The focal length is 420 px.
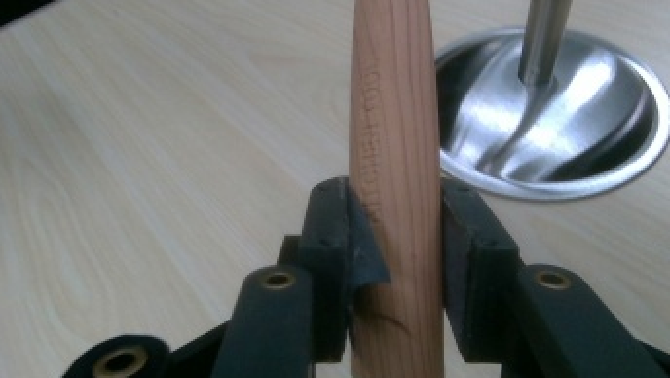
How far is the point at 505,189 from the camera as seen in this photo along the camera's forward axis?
0.217 m

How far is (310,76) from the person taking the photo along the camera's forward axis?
30.5cm

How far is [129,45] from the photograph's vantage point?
37.8cm

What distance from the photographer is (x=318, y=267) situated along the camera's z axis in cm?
7.6

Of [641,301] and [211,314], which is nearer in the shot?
[641,301]

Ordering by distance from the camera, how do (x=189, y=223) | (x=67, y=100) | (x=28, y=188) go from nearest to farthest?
(x=189, y=223) → (x=28, y=188) → (x=67, y=100)

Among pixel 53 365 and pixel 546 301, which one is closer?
pixel 546 301

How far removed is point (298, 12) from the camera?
0.358 metres

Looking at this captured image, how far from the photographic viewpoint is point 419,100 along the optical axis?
9.1 centimetres

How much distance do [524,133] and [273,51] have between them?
19.8 cm

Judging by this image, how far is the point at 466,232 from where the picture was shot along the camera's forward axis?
0.078 metres

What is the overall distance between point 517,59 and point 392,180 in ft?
0.736

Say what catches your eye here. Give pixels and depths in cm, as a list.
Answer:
- wooden handle (396, 158): 8.8 cm

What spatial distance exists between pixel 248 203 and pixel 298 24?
17.7 cm

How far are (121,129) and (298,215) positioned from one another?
0.165 m

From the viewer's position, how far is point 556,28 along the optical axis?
0.203 m

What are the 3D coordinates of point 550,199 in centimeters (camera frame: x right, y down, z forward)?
(10.9, 0.5, 20.9)

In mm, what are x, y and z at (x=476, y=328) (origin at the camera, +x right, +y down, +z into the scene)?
(26, 25, 76)
